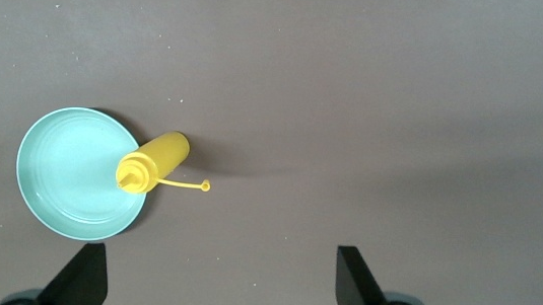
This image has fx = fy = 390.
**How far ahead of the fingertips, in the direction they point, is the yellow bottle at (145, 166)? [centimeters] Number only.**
26

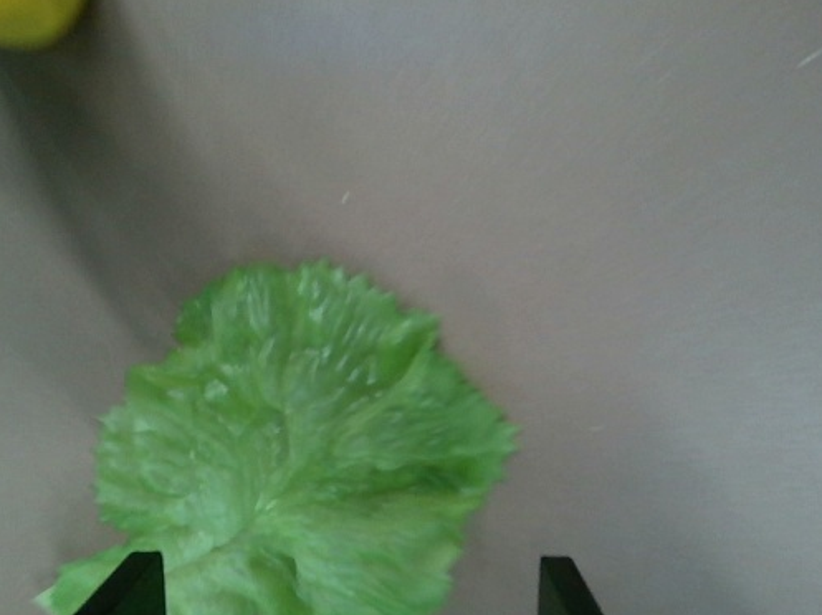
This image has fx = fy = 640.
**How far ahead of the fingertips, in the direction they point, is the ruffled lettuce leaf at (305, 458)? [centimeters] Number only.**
3

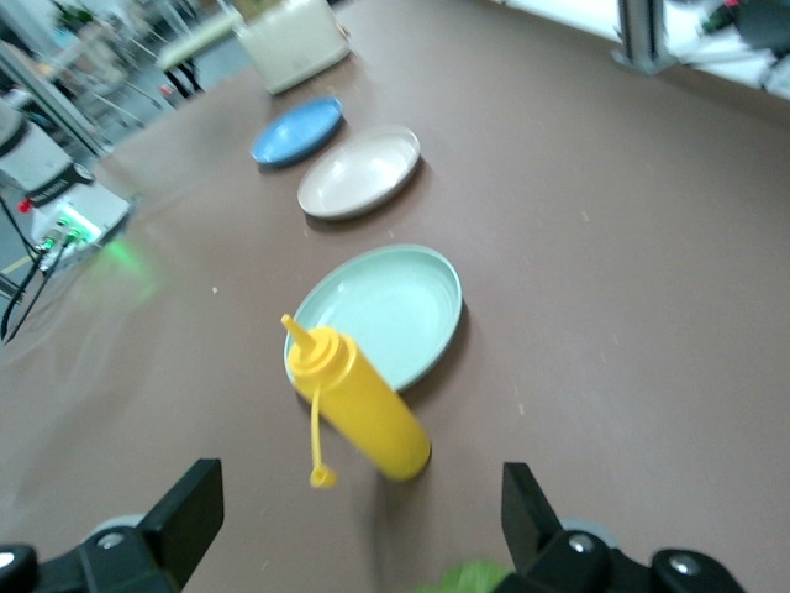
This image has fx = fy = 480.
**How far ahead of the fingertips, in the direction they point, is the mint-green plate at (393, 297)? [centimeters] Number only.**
36

